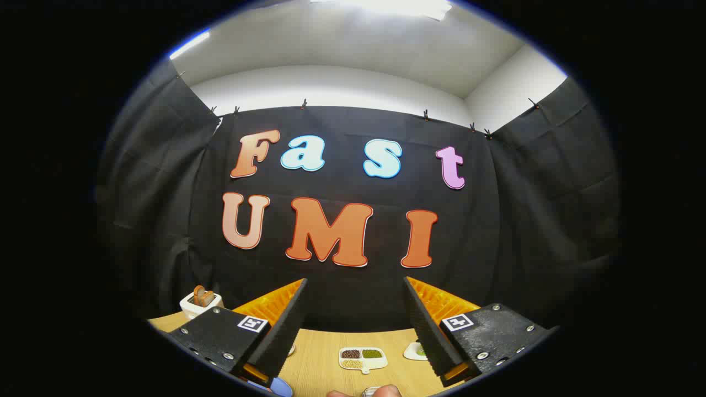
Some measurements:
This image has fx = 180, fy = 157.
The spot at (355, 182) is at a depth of 28.5 inches.
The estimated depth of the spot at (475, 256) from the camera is 26.7 inches.
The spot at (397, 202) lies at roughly 28.4 inches from the camera.
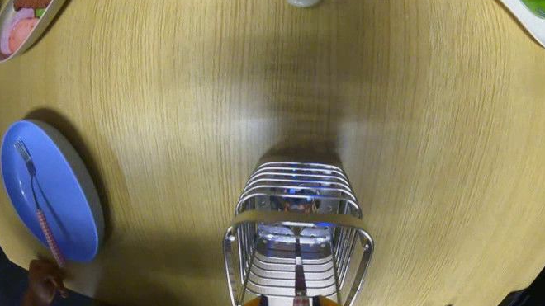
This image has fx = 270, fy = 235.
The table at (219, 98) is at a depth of 8.1 inches.
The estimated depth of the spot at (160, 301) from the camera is 12.3 inches.
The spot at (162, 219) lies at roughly 10.0 inches from the camera.
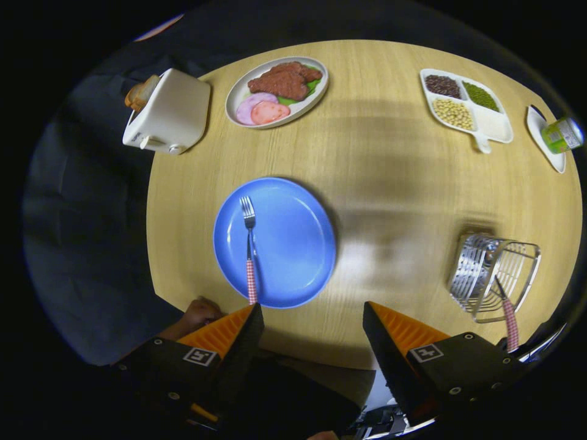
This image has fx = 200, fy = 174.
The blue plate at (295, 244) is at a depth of 11.2 inches.
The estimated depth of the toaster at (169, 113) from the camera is 10.4 inches.
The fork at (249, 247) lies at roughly 11.9 inches from the camera.
